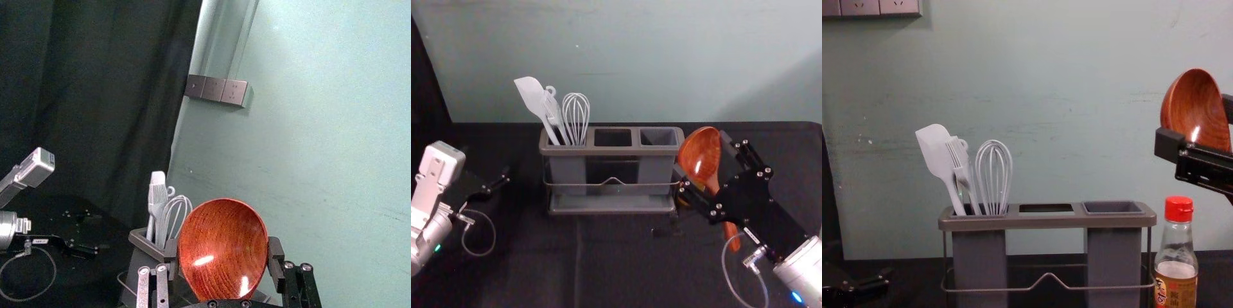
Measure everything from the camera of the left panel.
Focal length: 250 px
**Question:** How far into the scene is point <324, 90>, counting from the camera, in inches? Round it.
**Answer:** about 31 in

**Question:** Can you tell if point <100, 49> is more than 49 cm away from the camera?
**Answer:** yes

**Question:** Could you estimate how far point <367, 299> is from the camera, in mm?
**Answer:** about 701 mm

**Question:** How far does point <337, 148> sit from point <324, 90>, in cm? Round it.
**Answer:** about 18 cm

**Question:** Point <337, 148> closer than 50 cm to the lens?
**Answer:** no

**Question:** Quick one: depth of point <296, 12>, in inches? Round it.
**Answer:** about 33 in

